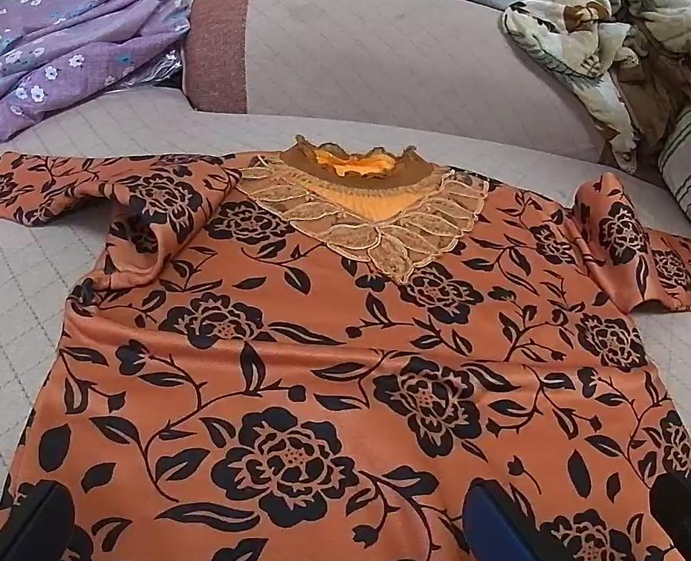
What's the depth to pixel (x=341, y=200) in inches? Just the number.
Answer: 17.7
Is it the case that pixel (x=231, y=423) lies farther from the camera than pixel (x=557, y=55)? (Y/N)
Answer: N
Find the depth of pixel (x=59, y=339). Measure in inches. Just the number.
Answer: 10.8
